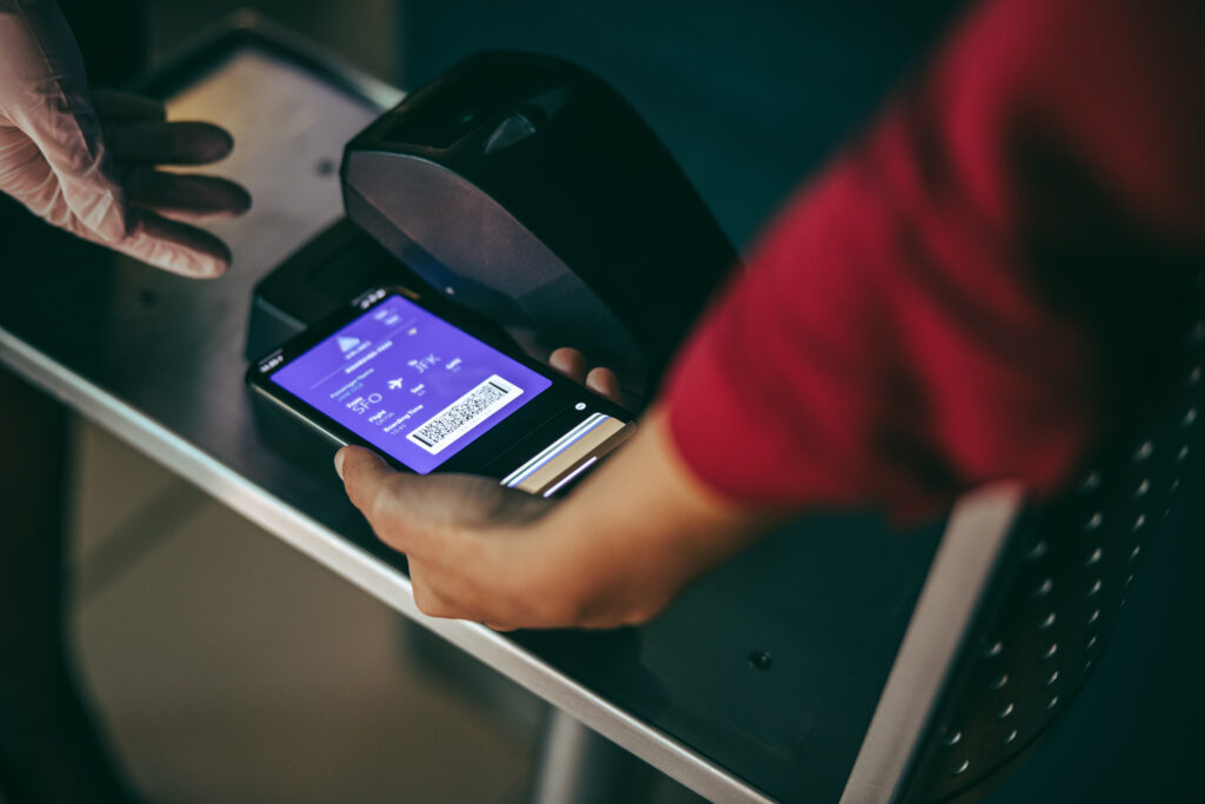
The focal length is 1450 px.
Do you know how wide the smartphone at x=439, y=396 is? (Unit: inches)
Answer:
2.4 inches
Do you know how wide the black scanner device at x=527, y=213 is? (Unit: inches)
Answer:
4.1 inches
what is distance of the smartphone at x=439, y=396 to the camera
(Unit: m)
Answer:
0.538 meters
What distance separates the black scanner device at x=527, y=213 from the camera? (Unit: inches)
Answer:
21.2 inches
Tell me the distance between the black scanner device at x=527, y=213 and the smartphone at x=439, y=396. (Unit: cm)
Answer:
7.5 centimeters
